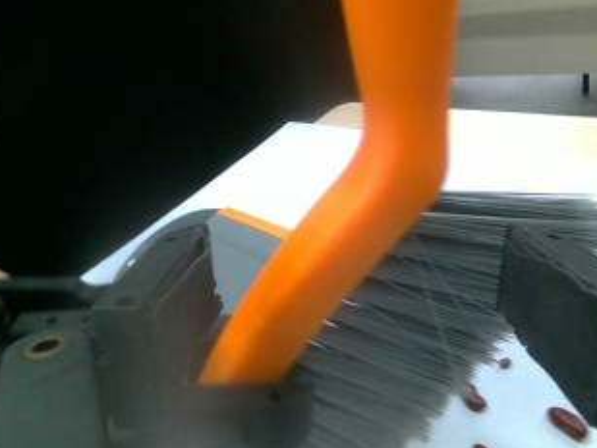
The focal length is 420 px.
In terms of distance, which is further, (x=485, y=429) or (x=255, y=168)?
(x=255, y=168)

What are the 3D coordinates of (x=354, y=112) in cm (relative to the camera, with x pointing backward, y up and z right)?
(-56.6, 15.1, 7.7)

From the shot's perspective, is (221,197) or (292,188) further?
(221,197)

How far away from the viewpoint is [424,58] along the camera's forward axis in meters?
0.074

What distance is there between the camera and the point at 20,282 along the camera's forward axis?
151 mm

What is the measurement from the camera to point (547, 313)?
82 mm

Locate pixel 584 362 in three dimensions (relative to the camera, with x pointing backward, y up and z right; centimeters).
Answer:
(-7.3, -2.5, 5.2)

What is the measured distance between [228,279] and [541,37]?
4.316ft

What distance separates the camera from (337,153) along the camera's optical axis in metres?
0.456

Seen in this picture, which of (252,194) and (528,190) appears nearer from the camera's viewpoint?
(528,190)

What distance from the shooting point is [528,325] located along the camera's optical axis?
0.295ft

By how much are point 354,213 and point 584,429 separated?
176 mm

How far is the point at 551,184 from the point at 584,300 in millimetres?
276

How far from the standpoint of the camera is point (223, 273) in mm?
357

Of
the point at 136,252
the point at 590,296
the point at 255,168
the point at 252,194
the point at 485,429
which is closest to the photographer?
the point at 590,296

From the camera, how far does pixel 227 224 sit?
0.401 m

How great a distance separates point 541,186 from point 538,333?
26.5 centimetres

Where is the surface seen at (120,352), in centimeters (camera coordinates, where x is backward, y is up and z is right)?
(-7.0, -2.1, -2.9)

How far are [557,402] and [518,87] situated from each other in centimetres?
185.0

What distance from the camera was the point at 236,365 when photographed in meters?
0.091

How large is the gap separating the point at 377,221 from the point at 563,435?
171 mm

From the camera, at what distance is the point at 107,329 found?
0.226 feet

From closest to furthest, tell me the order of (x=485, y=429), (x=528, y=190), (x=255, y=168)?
(x=485, y=429)
(x=528, y=190)
(x=255, y=168)
